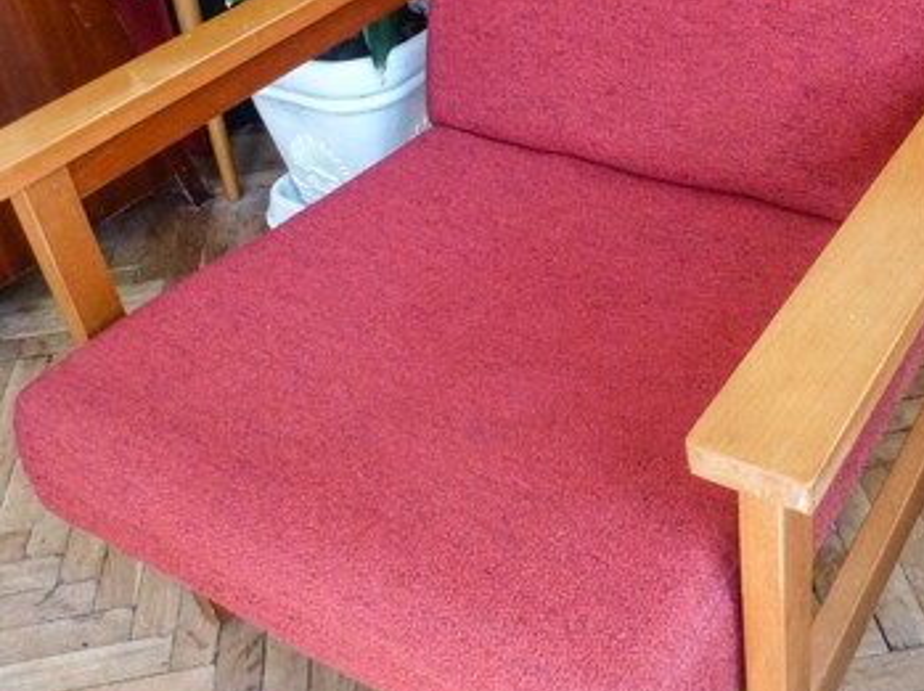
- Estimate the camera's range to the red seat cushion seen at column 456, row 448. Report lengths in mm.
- 1072 millimeters
